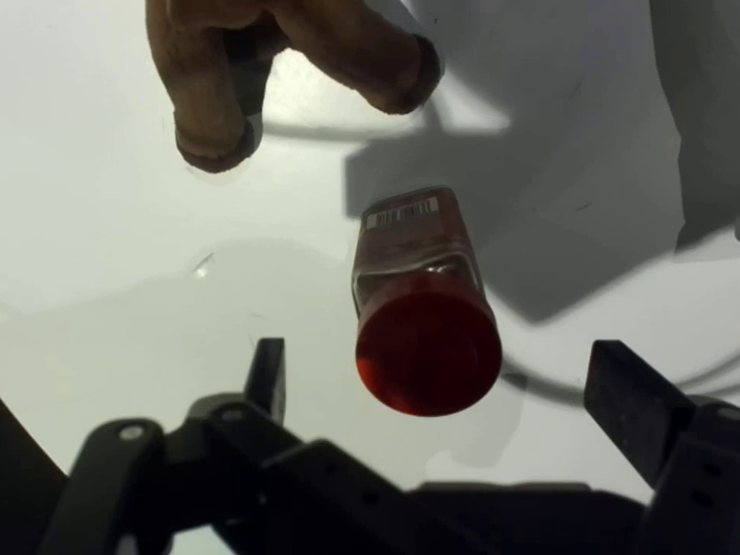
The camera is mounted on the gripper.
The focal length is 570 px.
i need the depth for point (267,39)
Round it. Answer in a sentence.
The camera is 22 cm from point (267,39).
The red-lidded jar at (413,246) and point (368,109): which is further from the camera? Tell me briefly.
Farther: point (368,109)
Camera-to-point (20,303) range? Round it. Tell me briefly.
Around 29 cm.
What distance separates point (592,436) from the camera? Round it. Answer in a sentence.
Point (592,436) sits about 31 cm away.
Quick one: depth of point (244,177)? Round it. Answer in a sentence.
That's 26 cm.
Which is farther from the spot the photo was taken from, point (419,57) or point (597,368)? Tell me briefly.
Looks like point (419,57).
